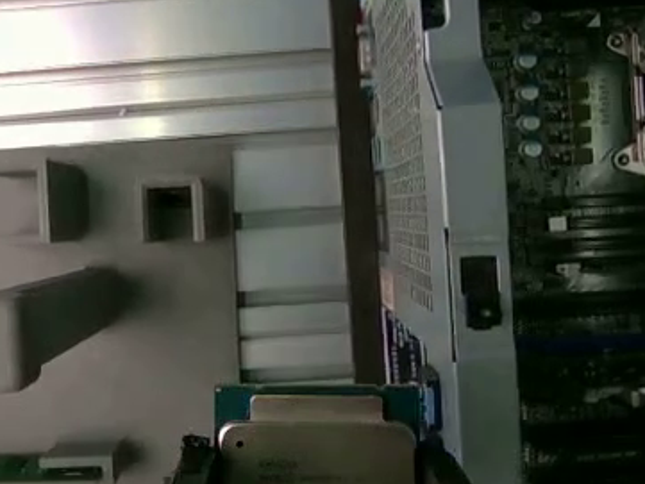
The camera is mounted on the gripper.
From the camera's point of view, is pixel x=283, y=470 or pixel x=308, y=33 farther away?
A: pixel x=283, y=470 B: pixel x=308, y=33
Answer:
B
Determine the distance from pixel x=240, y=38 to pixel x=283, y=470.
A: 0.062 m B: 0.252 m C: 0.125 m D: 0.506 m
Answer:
B
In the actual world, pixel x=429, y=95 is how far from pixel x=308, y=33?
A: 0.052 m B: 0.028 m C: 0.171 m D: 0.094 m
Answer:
C
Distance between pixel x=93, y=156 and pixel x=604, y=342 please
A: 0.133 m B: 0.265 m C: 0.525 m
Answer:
B
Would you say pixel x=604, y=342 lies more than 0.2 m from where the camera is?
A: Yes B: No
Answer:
A
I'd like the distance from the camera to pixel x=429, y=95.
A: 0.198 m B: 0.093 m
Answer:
A
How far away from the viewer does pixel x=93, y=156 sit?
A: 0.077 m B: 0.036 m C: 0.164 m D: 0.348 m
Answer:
D
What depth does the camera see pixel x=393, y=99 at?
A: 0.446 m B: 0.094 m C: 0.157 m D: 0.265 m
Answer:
D
